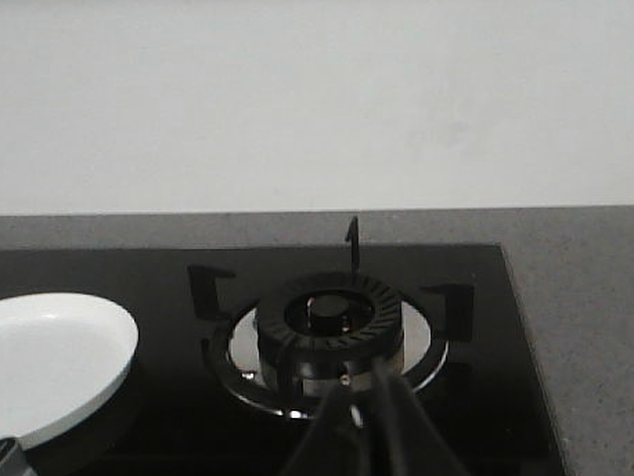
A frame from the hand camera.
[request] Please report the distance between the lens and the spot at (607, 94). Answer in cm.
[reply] 68.5 cm
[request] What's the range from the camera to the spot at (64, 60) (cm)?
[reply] 72.5 cm
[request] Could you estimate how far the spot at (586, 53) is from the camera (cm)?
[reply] 66.8 cm
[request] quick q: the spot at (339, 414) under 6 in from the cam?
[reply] yes
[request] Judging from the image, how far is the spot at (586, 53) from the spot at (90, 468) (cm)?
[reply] 57.2 cm
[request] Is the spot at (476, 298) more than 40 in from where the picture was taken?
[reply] no
